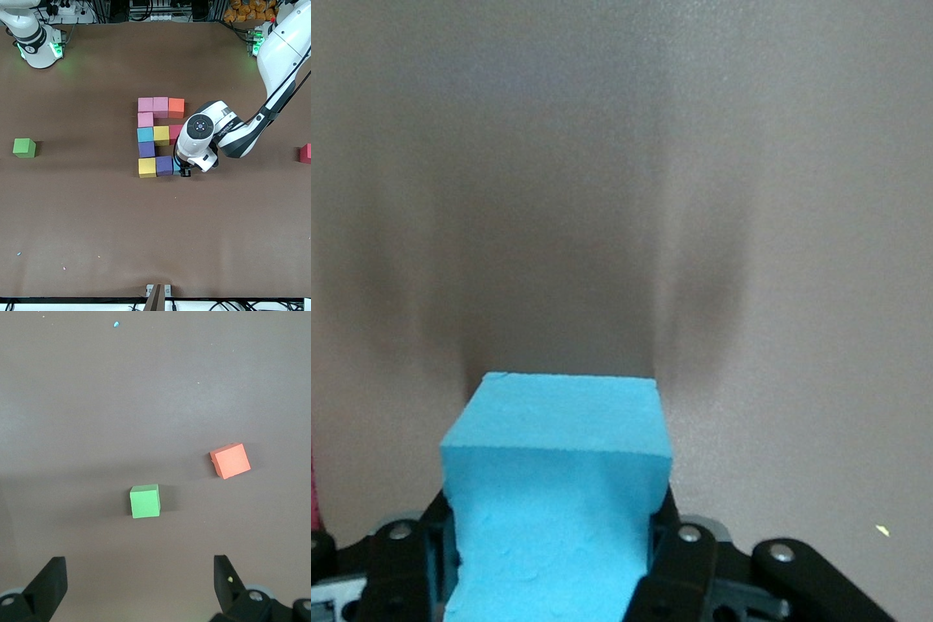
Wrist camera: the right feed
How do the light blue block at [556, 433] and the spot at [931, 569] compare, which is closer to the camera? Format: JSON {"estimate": "light blue block at [556, 433]"}
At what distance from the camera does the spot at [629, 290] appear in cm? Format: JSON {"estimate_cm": 17.0}
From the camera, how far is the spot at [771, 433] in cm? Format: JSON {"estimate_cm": 18.1}
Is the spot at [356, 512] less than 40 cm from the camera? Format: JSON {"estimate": true}
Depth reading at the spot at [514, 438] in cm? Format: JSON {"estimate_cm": 12.5}
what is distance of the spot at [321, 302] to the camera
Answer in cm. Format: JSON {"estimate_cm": 16.9}
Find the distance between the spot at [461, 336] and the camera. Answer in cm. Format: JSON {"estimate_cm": 17.2}
